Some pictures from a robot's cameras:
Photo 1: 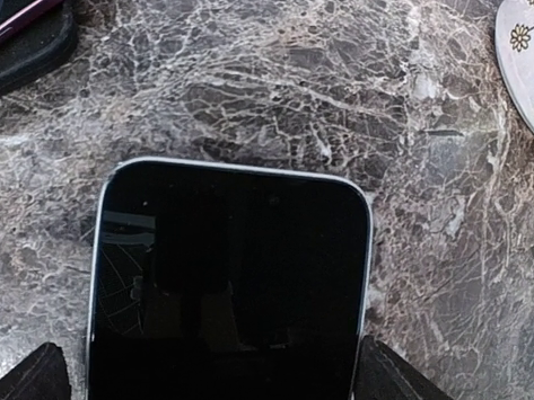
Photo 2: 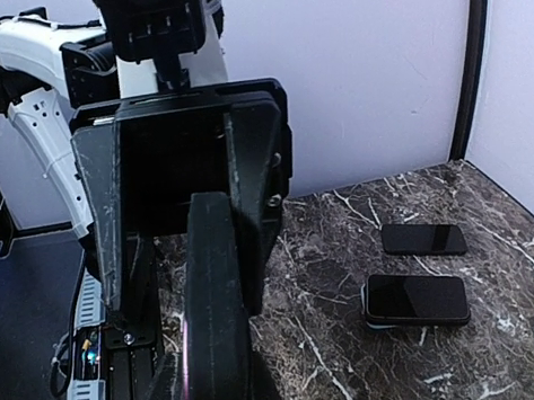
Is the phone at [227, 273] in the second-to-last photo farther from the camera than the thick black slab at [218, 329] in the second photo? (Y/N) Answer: Y
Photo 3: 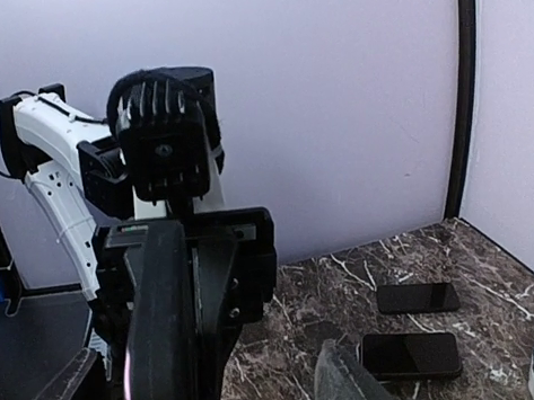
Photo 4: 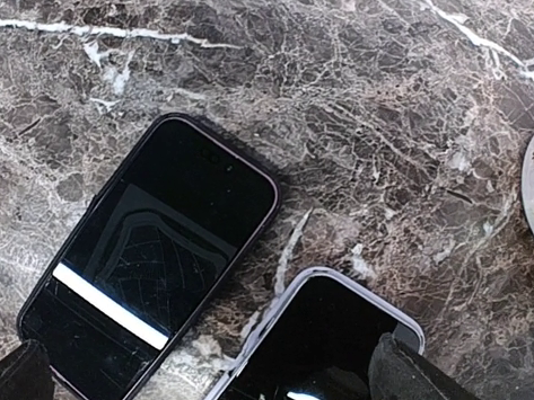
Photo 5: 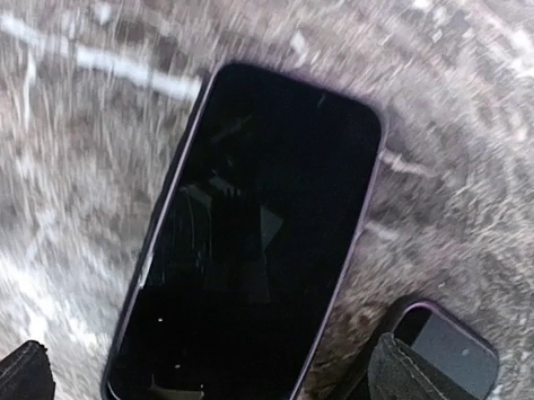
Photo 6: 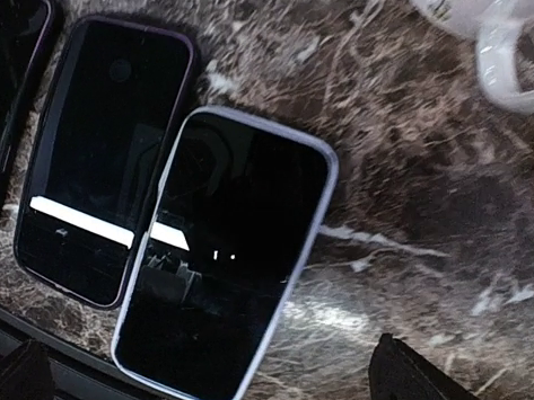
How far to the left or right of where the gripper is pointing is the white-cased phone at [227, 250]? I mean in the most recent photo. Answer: 0.7 cm right
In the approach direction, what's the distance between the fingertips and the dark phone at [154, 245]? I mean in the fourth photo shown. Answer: 8.4 cm
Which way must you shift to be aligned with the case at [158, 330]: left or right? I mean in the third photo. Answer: left
